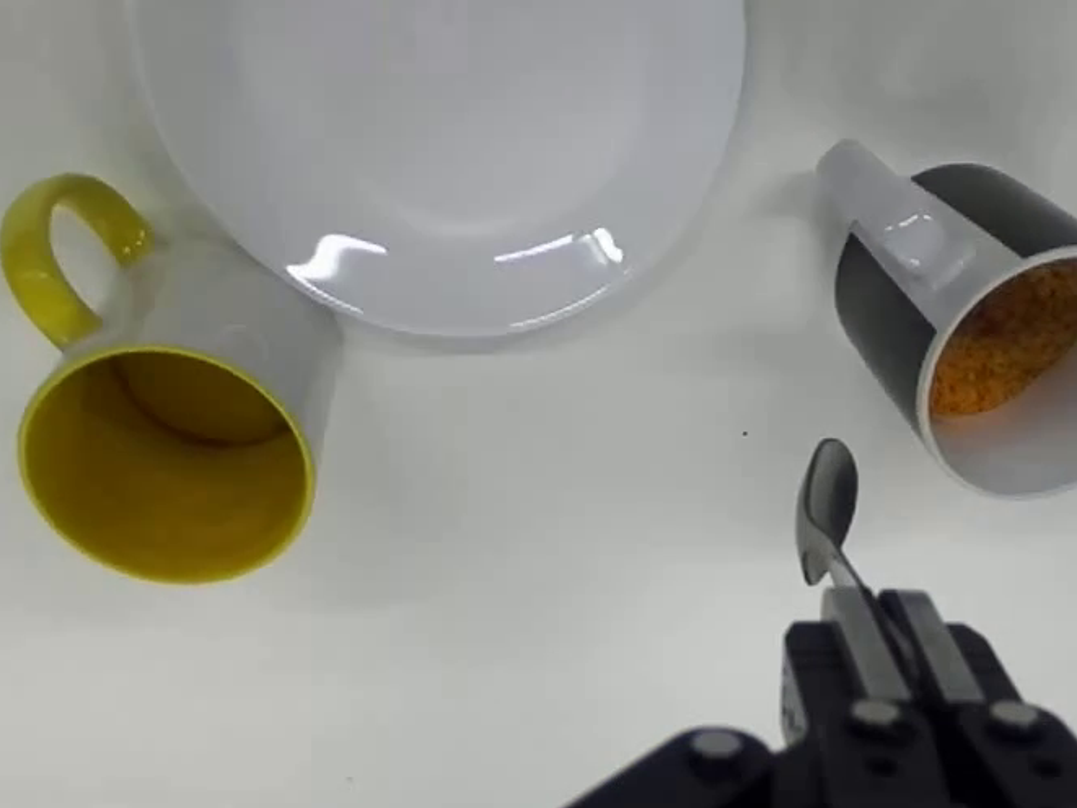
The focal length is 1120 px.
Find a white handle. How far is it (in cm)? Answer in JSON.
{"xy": [875, 197], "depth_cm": 35.9}
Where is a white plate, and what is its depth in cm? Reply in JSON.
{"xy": [440, 108], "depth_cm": 37.3}
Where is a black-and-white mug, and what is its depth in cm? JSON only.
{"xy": [955, 230], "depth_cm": 34.7}
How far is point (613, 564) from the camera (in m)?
0.491
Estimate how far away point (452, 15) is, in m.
0.358
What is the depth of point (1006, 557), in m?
0.526
